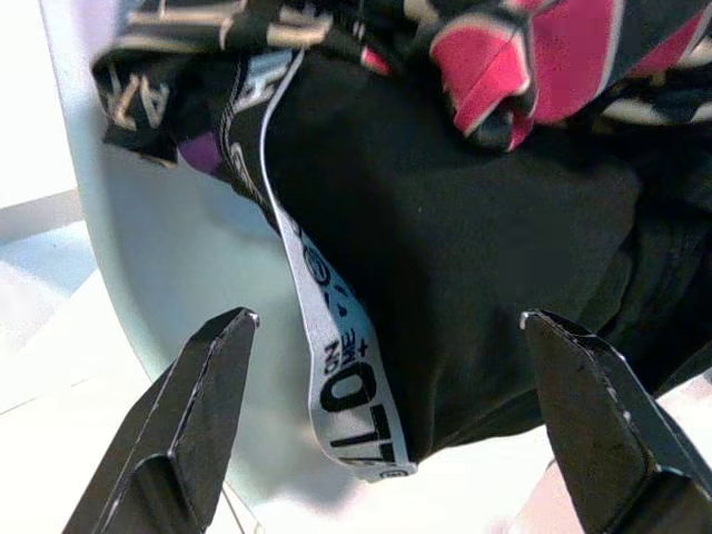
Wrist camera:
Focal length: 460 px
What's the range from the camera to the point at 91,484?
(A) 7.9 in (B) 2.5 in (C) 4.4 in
B

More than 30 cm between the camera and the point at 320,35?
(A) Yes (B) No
B

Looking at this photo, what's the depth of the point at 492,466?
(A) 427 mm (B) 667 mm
A

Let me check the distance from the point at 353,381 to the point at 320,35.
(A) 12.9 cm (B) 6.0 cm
A

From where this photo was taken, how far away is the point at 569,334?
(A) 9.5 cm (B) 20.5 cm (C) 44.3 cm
A

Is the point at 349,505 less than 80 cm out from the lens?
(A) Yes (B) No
A

